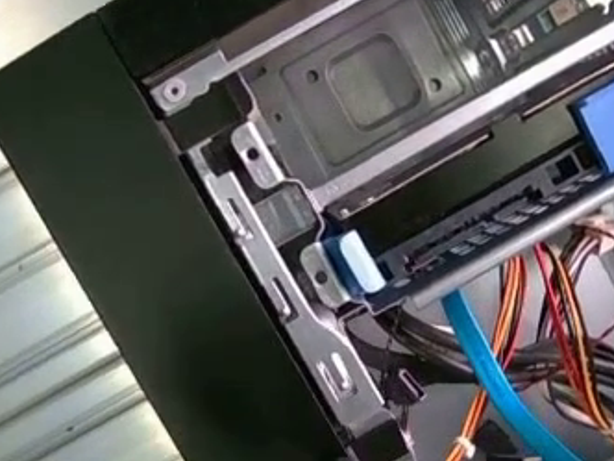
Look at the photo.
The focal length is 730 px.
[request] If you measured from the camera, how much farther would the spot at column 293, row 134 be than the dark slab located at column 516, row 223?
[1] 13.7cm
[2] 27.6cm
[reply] 1
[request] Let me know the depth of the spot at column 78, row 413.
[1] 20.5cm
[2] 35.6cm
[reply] 2
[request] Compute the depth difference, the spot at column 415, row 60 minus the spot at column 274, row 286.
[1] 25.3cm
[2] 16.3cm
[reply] 2
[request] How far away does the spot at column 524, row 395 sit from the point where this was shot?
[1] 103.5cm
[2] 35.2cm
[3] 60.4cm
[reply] 2
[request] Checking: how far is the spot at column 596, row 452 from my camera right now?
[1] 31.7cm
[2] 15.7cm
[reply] 1
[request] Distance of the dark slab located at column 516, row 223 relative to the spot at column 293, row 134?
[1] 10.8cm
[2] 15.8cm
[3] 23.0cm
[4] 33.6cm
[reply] 2
